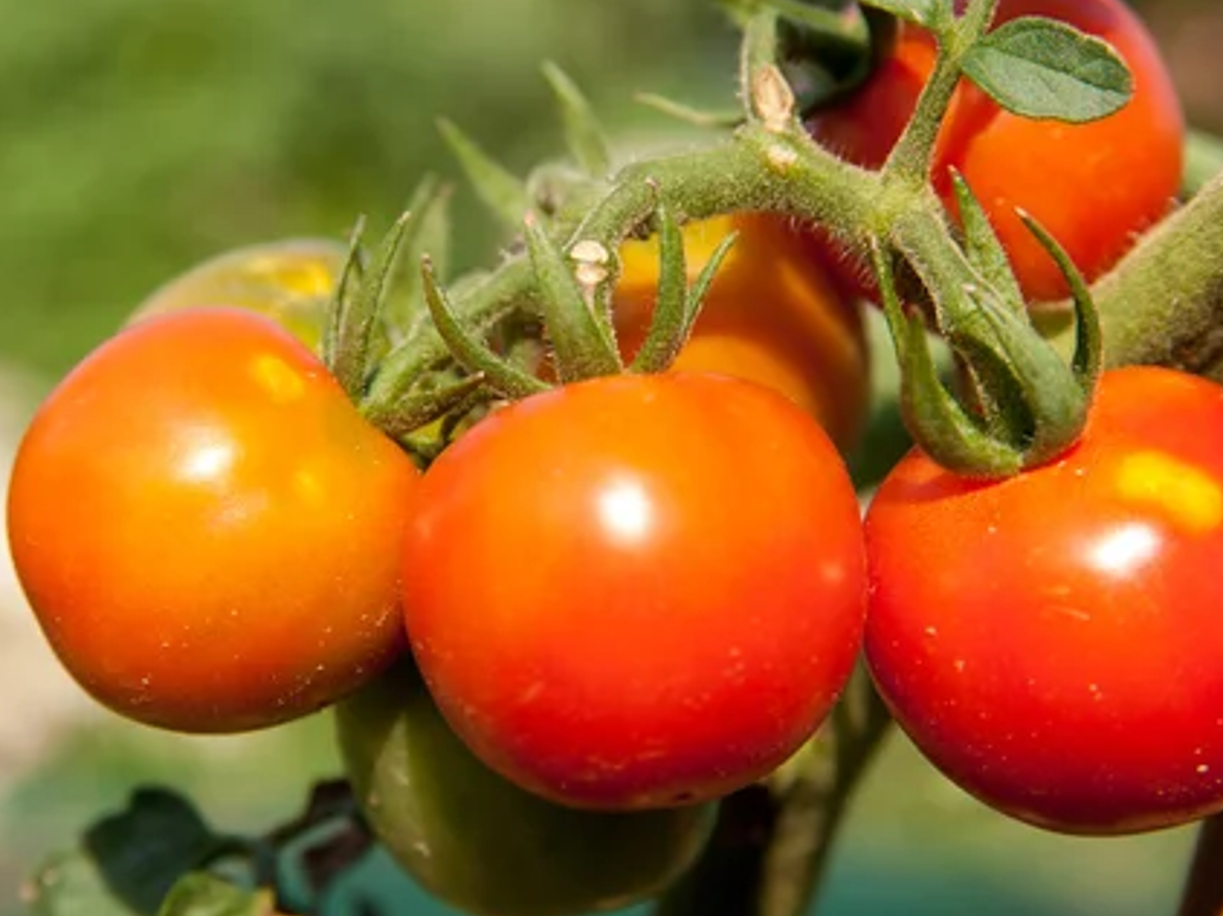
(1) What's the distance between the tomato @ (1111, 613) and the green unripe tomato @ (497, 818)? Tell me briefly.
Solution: Straight line: 0.085 m.
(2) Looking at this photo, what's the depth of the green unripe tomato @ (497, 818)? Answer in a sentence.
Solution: It's about 0.348 m away.
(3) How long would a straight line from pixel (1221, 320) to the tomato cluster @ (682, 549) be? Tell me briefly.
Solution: Around 0.076 m.
